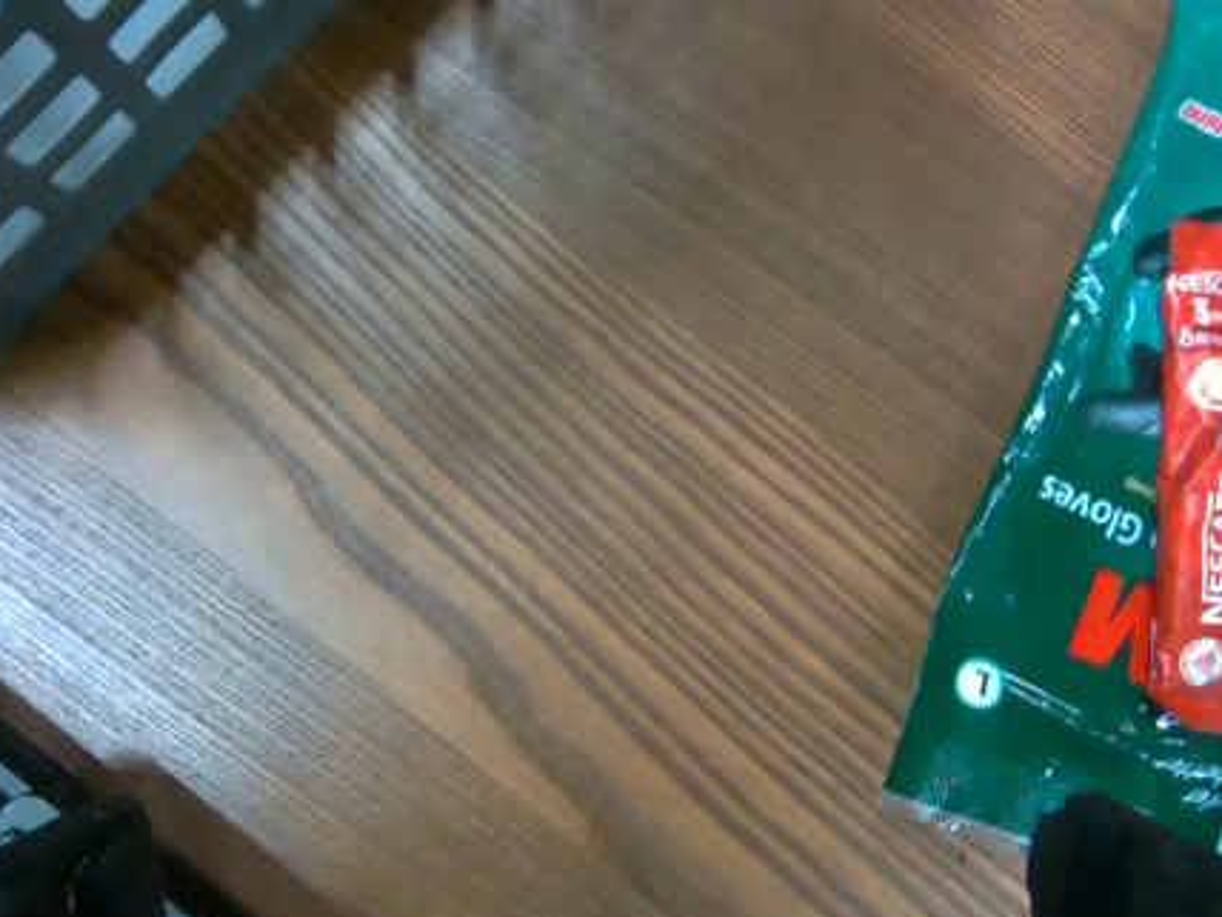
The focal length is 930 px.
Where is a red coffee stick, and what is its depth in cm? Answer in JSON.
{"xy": [1214, 284], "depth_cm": 28.2}
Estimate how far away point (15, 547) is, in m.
0.298
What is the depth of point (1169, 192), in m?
0.287
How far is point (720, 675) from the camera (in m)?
0.298
